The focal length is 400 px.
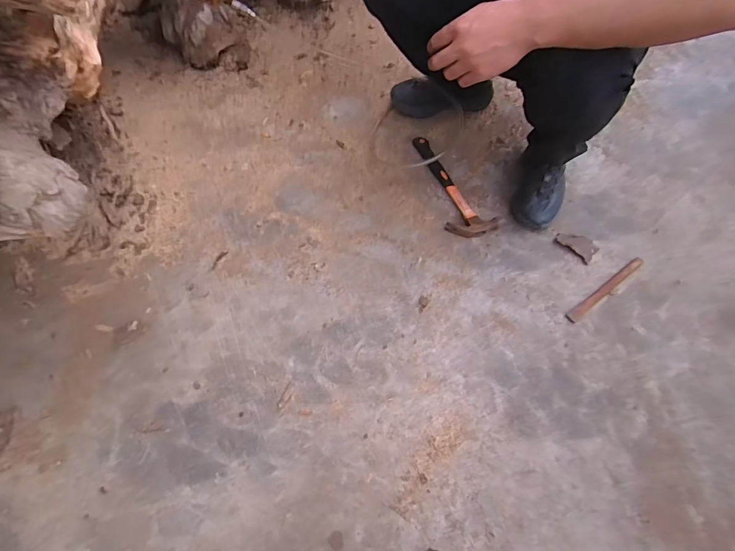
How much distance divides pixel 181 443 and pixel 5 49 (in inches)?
25.04

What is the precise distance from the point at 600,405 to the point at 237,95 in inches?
46.22

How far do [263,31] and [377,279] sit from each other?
91.9 centimetres

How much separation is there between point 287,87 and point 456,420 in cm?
98.7

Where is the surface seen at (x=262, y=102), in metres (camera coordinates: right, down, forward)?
(-0.289, -0.479, 1.130)

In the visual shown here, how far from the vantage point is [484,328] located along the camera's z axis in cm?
82.8

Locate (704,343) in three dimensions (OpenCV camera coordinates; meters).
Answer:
(0.728, 0.147, 0.835)

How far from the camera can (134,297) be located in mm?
846

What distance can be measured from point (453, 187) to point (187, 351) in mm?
699

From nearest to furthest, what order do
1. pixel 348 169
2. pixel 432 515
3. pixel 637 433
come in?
1. pixel 432 515
2. pixel 637 433
3. pixel 348 169

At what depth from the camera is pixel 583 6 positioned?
504 mm

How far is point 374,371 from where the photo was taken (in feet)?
2.563

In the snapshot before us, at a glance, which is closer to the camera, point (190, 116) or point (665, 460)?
point (665, 460)

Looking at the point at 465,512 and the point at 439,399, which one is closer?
the point at 465,512

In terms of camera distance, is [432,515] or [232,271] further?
[232,271]

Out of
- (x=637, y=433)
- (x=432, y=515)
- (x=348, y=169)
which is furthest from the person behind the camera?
(x=348, y=169)

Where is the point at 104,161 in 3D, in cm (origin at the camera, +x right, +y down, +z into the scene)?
(-64.4, -28.0, 101.4)

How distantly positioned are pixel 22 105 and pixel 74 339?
43.4cm

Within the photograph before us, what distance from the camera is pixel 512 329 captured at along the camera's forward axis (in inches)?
32.70

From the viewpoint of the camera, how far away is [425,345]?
0.809 m

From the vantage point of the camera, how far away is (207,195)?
978 millimetres

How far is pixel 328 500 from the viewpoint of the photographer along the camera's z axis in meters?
0.676

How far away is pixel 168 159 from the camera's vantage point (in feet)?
3.359
